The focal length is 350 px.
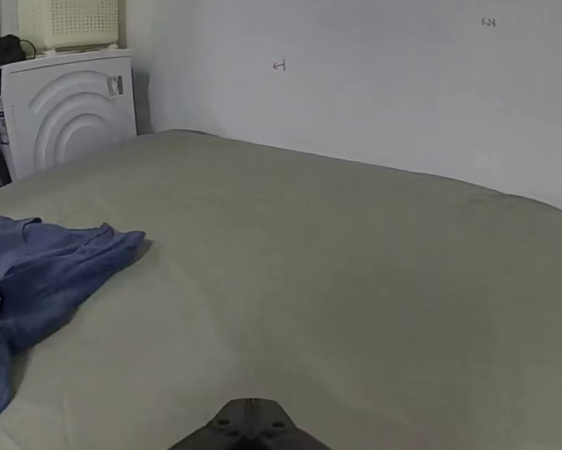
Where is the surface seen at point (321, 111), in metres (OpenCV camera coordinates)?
(0.134, -0.368, 1.105)

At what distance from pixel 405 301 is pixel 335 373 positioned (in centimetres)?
14.8

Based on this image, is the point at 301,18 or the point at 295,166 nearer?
the point at 295,166

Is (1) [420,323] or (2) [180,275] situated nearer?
(1) [420,323]

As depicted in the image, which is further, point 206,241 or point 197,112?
point 197,112

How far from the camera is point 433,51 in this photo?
0.88 m

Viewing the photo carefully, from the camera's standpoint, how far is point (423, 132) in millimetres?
978

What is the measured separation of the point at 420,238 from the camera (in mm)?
562

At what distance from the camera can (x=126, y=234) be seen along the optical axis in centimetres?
48.0

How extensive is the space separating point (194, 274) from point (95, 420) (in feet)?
0.74

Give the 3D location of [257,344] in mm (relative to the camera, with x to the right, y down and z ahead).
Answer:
(-22, 117, 330)

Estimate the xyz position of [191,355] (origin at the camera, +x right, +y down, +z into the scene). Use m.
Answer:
(-0.084, 0.123, 0.311)

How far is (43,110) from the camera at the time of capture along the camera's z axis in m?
0.93

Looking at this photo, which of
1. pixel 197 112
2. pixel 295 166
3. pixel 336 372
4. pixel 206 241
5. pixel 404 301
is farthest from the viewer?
pixel 197 112

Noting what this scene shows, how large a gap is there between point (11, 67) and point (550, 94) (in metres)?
1.55

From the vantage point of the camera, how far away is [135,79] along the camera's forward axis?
4.641 ft

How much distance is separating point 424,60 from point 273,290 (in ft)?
2.80

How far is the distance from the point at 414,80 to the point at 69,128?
1.12 meters

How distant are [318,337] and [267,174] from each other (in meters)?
0.54

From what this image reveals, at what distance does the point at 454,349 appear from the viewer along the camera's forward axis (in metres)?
0.33

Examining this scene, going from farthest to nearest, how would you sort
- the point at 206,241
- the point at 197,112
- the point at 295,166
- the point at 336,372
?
the point at 197,112 → the point at 295,166 → the point at 206,241 → the point at 336,372

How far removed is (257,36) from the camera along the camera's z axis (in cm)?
110.1

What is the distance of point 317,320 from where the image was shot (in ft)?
1.20
